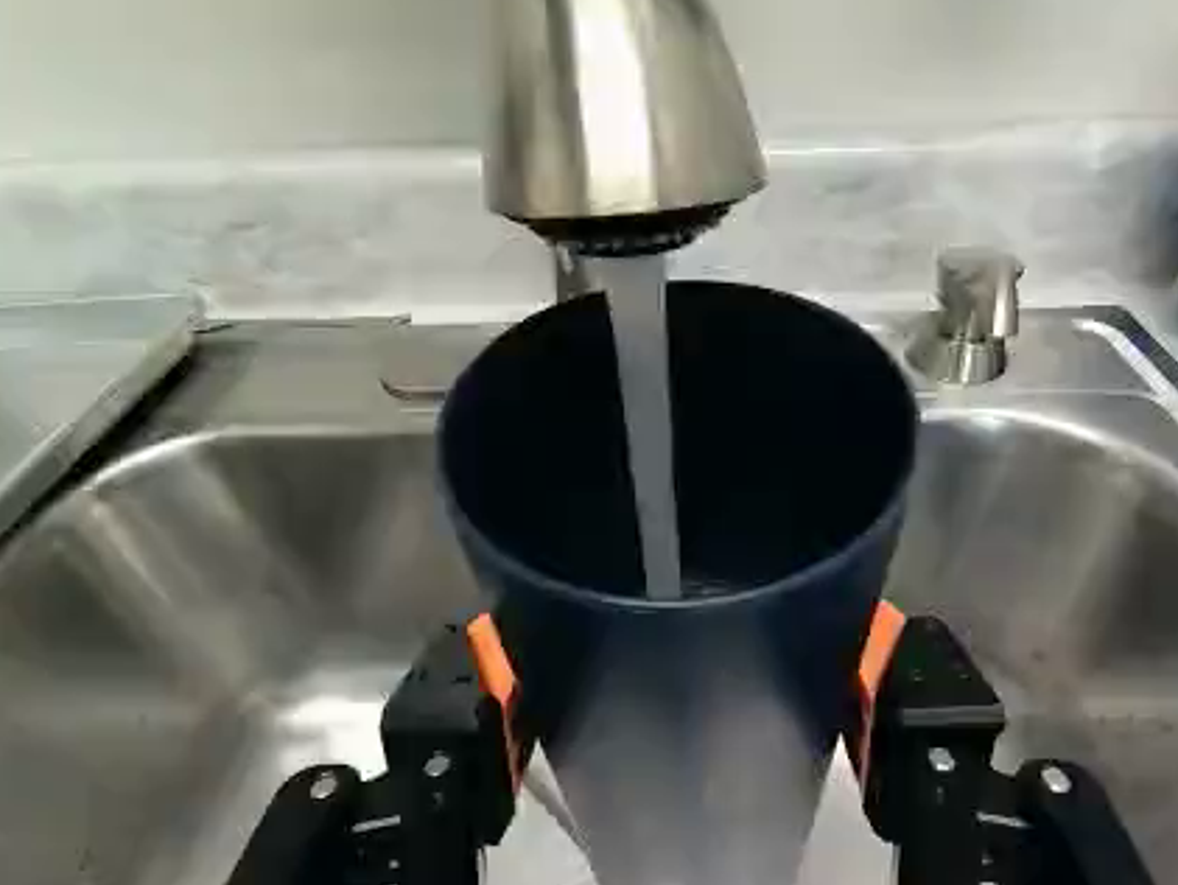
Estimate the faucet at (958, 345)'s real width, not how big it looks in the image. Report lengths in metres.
Roughly 0.04 m.
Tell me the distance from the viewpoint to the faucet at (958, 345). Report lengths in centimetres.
36 cm, roughly.
